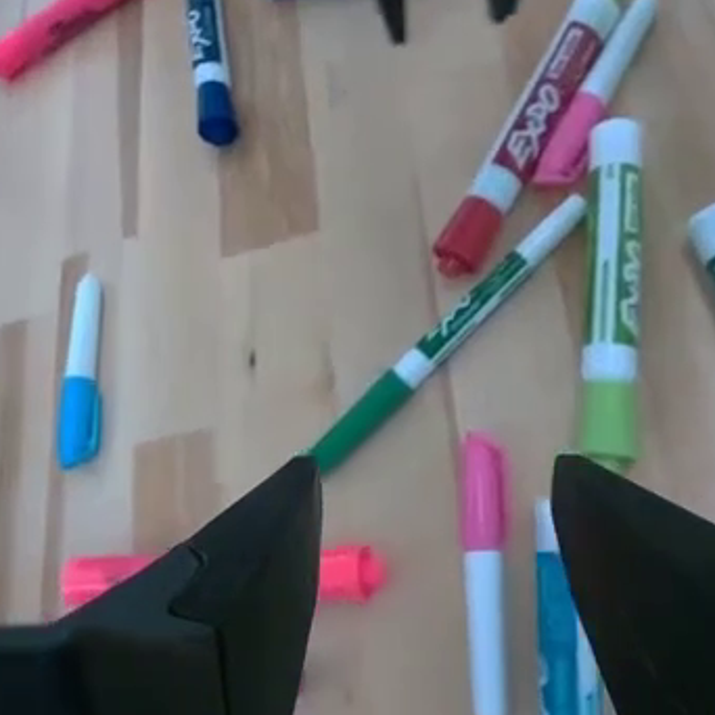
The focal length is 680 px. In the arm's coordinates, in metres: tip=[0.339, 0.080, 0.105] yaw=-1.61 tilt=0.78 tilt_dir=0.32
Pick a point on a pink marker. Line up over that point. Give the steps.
Pink marker: pixel (479, 546)
Spot straight below the gripper: (529, 548)
Error right in the image: about -0.014 m
Error up in the image: about -0.001 m
Image right, in the arm's axes = (cos(yaw), sin(yaw)) = (cos(-1.61), sin(-1.61)) = (-0.039, -0.999)
Image up, in the arm's axes = (-sin(yaw), cos(yaw)) = (0.999, -0.039)
Move = error right * image right + error up * image up = -0.014 * (-0.039, -0.999) + (-0.001) * (0.999, -0.039) = (0.000, 0.014) m
Goal = tip + move = (0.339, 0.080) + (0.000, 0.014) = (0.339, 0.094) m
Length of the move = sqrt(0.000^2 + 0.014^2) = 0.014 m
Lined up to begin with (within 0.02 m)? 0.014 < 0.02, so yes
